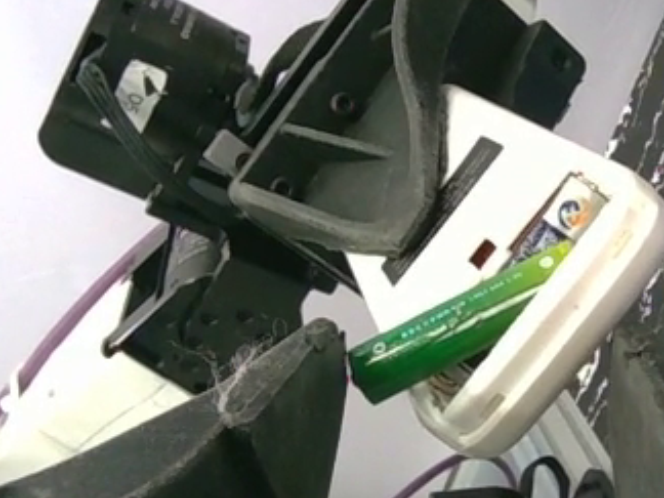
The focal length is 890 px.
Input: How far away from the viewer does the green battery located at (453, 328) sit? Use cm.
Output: I'd estimate 14.4 cm.
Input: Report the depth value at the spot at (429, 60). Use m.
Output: The camera is 0.235 m from the spot at (429, 60).
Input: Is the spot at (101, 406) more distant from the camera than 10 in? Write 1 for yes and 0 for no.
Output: 1
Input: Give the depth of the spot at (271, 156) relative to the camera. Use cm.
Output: Its depth is about 24.9 cm.
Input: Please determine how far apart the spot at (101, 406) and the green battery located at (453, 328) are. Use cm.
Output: That's roughly 27.3 cm.
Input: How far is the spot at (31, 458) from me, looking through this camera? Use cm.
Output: The spot at (31, 458) sits about 40.5 cm away.
